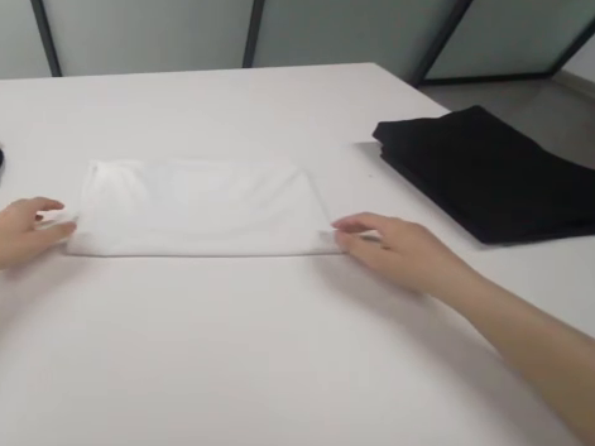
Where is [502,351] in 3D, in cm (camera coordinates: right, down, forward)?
(15.1, 13.2, 41.6)

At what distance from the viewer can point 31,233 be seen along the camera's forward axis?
0.322 metres

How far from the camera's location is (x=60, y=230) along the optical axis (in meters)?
0.350

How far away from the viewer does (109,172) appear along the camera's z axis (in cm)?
49.3

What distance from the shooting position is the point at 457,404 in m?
0.419

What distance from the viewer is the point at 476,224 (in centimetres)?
58.9

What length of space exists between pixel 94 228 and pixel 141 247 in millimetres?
66

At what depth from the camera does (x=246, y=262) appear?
1.540ft

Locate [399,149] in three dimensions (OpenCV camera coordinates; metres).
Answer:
(0.142, -0.149, 0.661)

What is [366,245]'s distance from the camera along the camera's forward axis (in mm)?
447

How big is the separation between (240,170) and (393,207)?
206 mm

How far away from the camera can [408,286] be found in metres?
0.438

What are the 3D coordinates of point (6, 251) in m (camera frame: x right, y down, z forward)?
(-0.254, 0.040, 0.300)

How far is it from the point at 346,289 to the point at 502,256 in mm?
209

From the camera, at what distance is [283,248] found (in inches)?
19.21
